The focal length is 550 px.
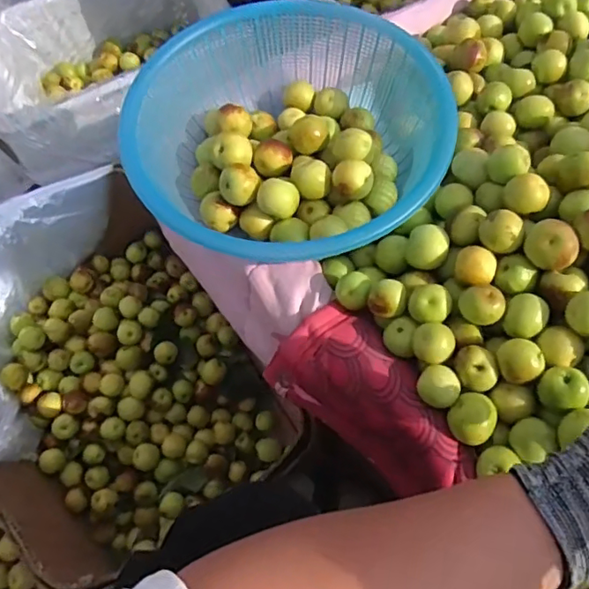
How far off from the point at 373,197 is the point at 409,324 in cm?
12.6

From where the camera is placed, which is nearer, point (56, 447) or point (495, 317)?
point (495, 317)

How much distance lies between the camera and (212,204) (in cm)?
49.8

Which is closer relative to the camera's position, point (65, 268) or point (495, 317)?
point (495, 317)

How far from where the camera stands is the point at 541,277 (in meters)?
0.427

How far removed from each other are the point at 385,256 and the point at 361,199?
0.179 feet

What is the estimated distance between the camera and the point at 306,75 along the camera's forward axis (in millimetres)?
575

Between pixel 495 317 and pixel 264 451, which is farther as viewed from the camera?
pixel 264 451

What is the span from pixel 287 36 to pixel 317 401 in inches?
14.20

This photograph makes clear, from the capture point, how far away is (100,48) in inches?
42.07

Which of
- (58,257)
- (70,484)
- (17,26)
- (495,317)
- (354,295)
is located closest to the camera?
(495,317)

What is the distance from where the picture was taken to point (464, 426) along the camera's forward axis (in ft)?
1.305

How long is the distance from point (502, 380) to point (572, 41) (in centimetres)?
38.7

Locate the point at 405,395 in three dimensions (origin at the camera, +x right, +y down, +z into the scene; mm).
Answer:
(85, 77, 418)

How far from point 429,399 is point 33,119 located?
2.403ft

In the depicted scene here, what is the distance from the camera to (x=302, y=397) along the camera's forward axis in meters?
0.478

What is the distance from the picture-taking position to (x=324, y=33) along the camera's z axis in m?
0.546

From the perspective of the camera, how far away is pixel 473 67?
0.565 meters

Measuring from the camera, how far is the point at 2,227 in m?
0.765

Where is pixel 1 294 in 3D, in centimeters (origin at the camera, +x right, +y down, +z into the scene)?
(-43.4, 0.0, 82.9)

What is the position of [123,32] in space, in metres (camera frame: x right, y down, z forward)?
(-0.330, -0.507, 1.080)

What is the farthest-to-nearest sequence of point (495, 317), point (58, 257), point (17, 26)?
point (17, 26)
point (58, 257)
point (495, 317)

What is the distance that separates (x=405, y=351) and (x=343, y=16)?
32.8cm
